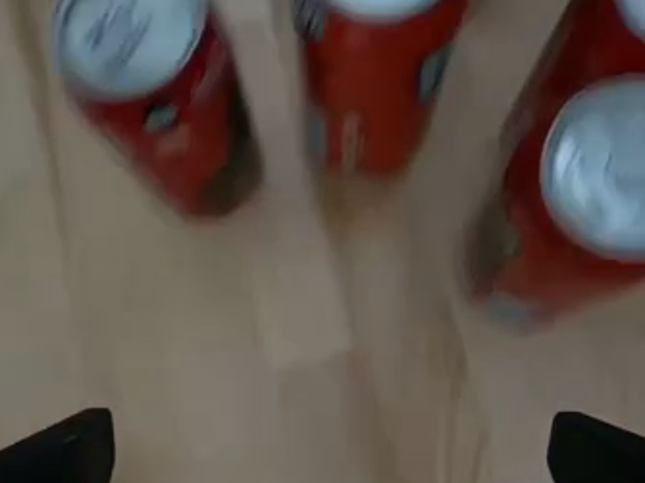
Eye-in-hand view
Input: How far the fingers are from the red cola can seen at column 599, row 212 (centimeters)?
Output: 12.5
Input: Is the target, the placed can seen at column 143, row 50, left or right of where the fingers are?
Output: left
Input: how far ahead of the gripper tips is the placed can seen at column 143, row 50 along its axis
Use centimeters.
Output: 12.9
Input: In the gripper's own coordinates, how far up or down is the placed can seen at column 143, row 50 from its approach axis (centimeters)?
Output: up by 7.4
